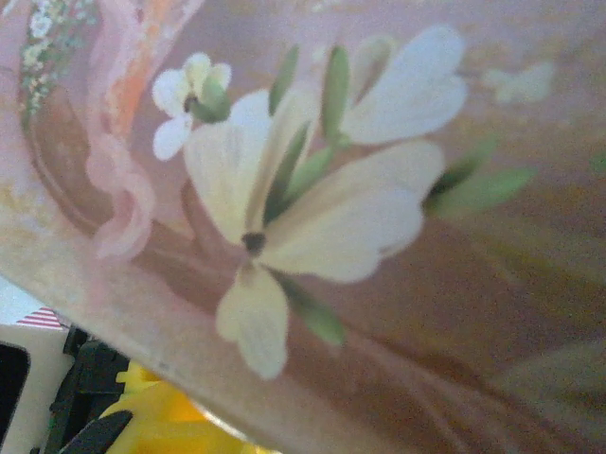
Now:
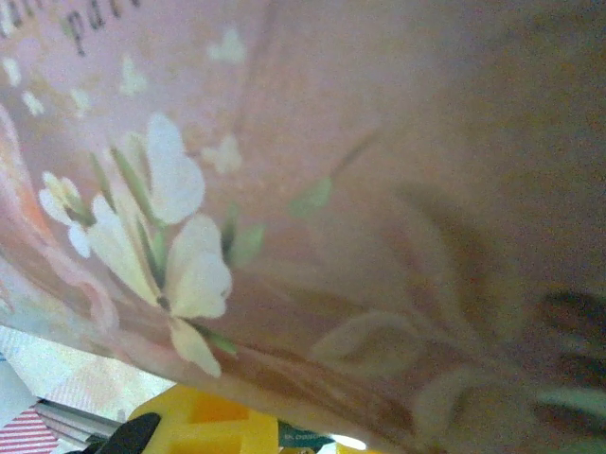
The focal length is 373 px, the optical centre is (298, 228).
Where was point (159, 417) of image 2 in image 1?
on the gripper
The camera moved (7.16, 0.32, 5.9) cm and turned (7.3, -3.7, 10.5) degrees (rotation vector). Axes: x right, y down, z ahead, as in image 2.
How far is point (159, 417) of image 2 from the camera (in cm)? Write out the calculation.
Match in image 1: it moves with the camera, so can't triangulate
Estimated depth ≈ 6.1 cm
